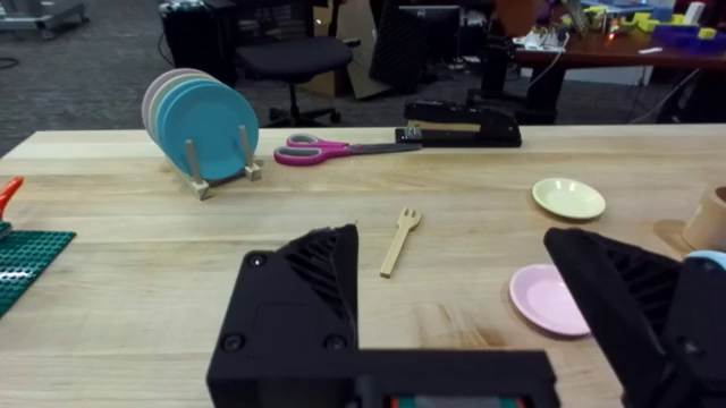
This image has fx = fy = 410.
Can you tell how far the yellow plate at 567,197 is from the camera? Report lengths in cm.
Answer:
The depth is 49.8 centimetres.
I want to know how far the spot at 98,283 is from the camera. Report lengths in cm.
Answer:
I'd estimate 39.1 centimetres.
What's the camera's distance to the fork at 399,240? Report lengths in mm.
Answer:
That's 436 millimetres.
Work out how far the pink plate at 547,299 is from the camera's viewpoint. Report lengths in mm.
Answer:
I'd say 367 millimetres.
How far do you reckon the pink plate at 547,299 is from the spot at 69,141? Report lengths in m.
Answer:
I get 0.680 metres.
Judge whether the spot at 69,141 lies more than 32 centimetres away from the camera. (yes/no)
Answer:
Yes.
